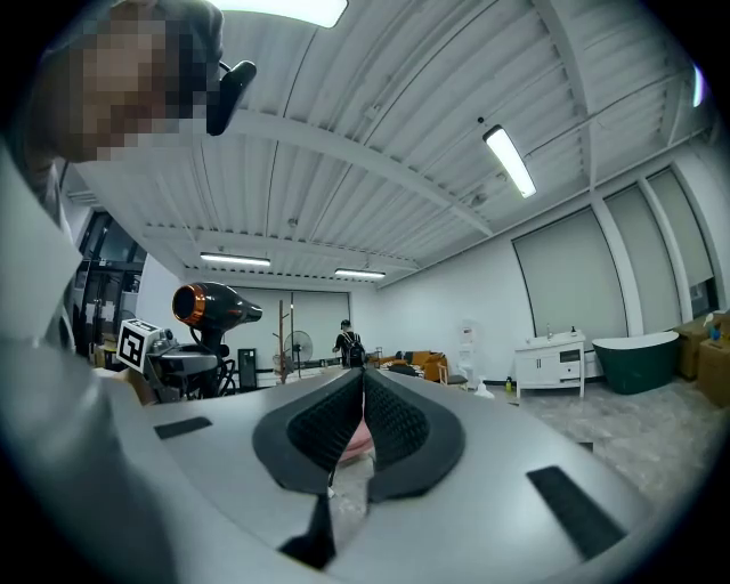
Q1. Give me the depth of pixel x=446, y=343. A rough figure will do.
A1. 3.3 meters

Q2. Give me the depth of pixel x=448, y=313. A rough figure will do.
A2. 3.3 meters

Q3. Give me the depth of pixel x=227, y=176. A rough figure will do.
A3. 1.4 meters

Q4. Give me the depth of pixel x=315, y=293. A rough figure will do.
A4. 4.3 meters

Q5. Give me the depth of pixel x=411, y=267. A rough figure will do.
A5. 4.0 meters

